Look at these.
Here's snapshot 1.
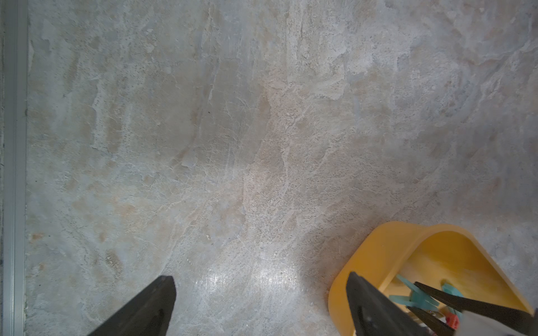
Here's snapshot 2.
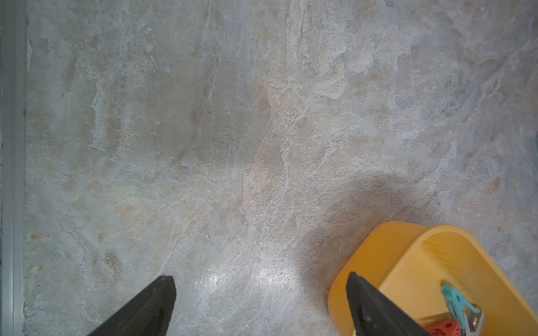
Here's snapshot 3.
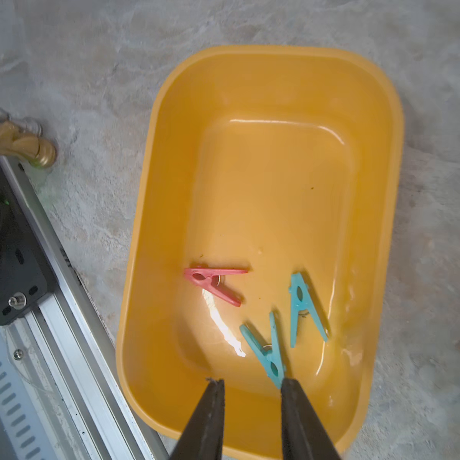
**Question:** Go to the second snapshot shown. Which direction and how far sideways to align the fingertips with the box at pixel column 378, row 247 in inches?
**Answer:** 4.7 to the right

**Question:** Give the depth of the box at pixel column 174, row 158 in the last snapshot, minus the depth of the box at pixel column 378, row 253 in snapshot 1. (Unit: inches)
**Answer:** 1.3

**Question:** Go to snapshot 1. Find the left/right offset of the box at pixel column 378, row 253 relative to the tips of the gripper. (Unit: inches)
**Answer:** 4.5 to the right

